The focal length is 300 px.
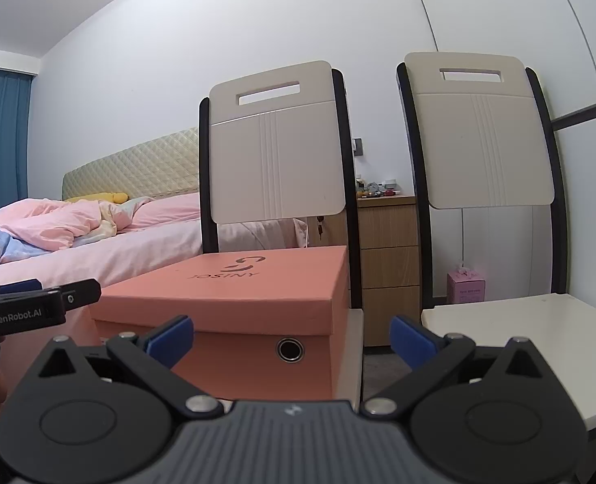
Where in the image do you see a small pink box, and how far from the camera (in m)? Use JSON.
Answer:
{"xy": [465, 286], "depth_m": 1.062}

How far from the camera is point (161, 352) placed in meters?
0.09

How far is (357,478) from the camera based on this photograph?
3.7 centimetres

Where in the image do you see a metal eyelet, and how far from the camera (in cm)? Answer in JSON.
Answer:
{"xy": [289, 350], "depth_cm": 26.0}

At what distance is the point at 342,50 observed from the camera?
4.339 ft

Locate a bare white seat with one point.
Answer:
[557,335]

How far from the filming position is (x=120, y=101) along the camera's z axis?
5.472ft

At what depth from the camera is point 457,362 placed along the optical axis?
6.9 centimetres

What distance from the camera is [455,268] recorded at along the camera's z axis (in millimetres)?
1364

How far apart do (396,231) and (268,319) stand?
32.66 inches

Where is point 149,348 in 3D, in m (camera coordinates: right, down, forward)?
(-0.048, 0.035, 0.087)

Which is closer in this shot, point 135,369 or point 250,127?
point 135,369

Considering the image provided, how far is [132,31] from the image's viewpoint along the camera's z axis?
1.59 metres

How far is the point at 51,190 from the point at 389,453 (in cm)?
290.0

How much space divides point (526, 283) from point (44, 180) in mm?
3269

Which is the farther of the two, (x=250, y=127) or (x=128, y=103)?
(x=128, y=103)

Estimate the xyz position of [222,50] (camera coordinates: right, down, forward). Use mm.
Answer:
(-430, -1111, 1465)

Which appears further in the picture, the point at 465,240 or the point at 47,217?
the point at 465,240

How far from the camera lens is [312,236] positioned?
1.06 metres

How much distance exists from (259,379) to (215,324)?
0.217ft
